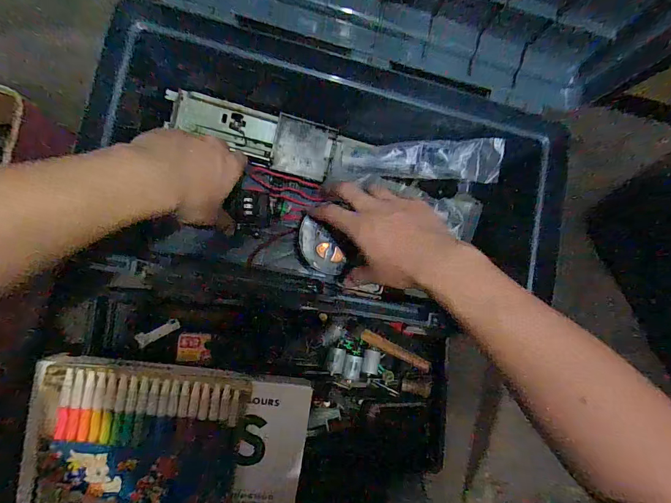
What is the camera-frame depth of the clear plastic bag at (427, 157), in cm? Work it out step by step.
Opposite edges: (333, 161), (503, 160)
Physical size parallel to the image plane ~ 20.8 cm
Size in the image = sqrt((503 - 333)**2 + (161 - 160)**2) = 170 px
Focal length ~ 360 px
Depth = focal length * physical size / size in the image = 360 * 20.8 / 170 = 44.0 cm
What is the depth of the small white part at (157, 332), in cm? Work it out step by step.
Opposite edges: (136, 343), (179, 322)
Physical size parallel to the image plane ~ 5.9 cm
Size in the image = sqrt((179 - 136)**2 + (343 - 322)**2) = 48 px
Depth = focal length * physical size / size in the image = 360 * 5.9 / 48 = 44.2 cm
